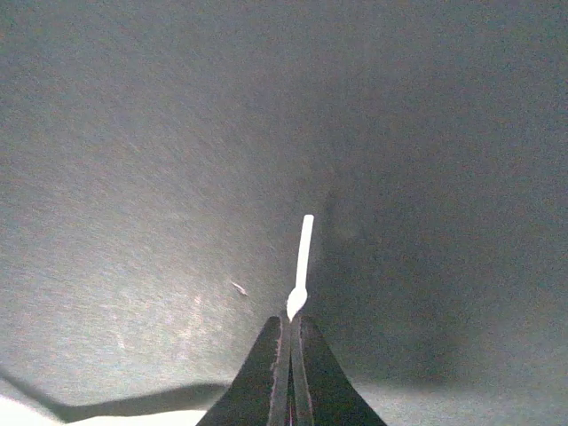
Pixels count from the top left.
Input: what is distance of the aglet located at 303,244 to the camera
Reply in plain English.
Output: Looks like 10.1 centimeters.
Input: what is distance of the surface at 465,220 to the camera
Reply in plain English.
Output: Looks like 9.3 centimeters.
Input: what is distance of the surface at 43,240 to the camera
Reply in plain English.
Output: Looks like 11.5 centimeters.
Input: what is distance of the surface at 372,105 to the camera
Reply in plain English.
Output: Looks like 9.3 centimeters.
Input: what is distance of the surface at 442,110 to the camera
Reply in plain English.
Output: Looks like 9.0 centimeters.
Input: what is distance of the surface at 39,63 to the camera
Reply in plain English.
Output: Looks like 10.6 centimeters.
Input: Give the 3D distance separating the surface at 442,110 and the aglet located at 303,244. Reply in plain English.
Output: About 5.2 centimeters apart.
Input: ok so the surface at 222,406 and the surface at 328,297, which one is further away from the camera in this shot
Reply in plain English.
Output: It's the surface at 328,297.
